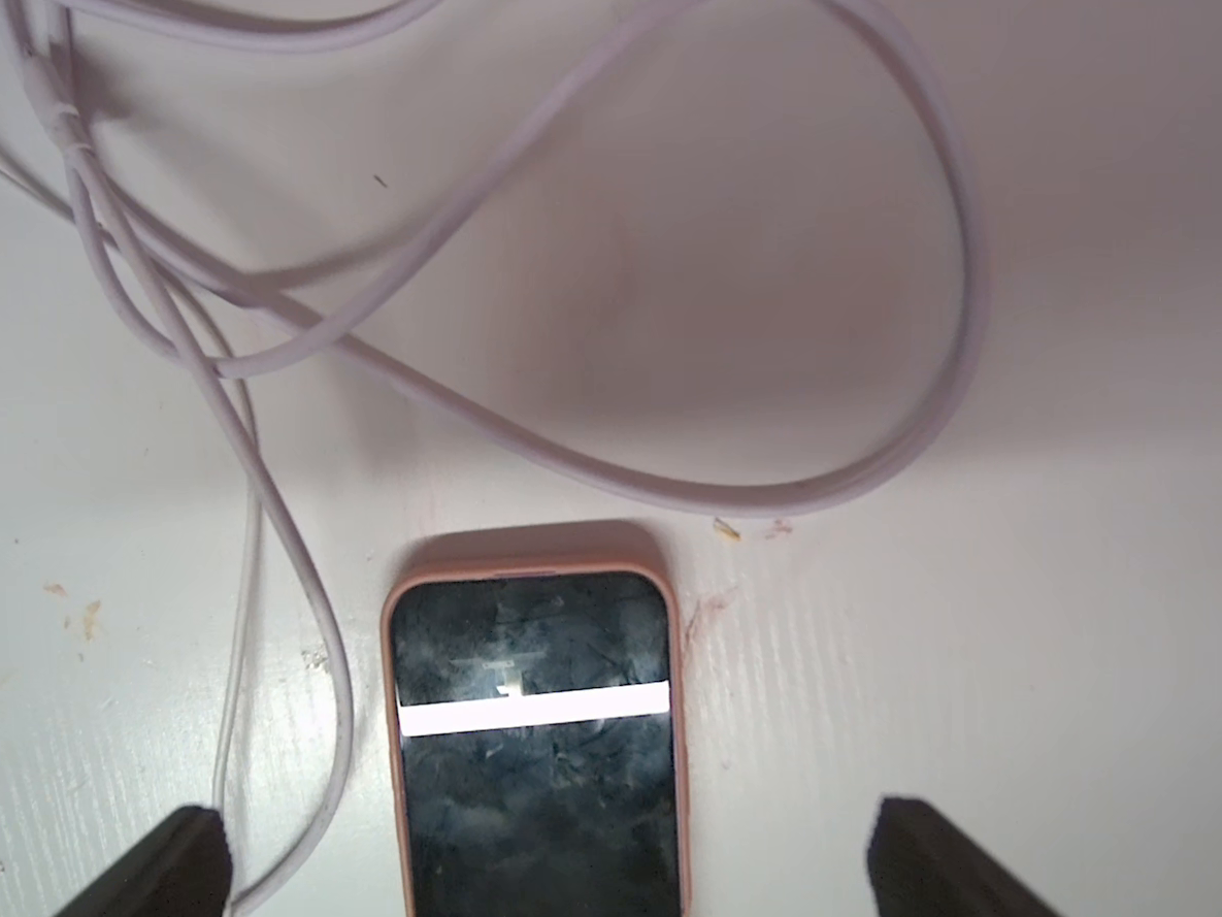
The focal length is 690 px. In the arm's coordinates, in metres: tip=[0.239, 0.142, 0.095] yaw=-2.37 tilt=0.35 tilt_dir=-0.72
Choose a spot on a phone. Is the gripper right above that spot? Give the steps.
Phone: at (534, 717)
Where the gripper would land: (554, 634)
Gap right in the image: about -0.005 m
Gap up in the image: about -0.021 m
Image right, in the arm's axes = (cos(yaw), sin(yaw)) = (cos(-2.37), sin(-2.37)) = (-0.717, -0.697)
Image up, in the arm's axes = (-sin(yaw), cos(yaw)) = (0.697, -0.717)
Move = gap right * image right + gap up * image up = -0.005 * (-0.717, -0.697) + (-0.021) * (0.697, -0.717) = (-0.011, 0.019) m
New position = tip + move = (0.239, 0.142) + (-0.011, 0.019) = (0.228, 0.161) m
Distance to move = sqrt((-0.011)^2 + 0.019^2) = 0.022 m
Lined up (within 0.02 m)? 0.022 >= 0.02, so no
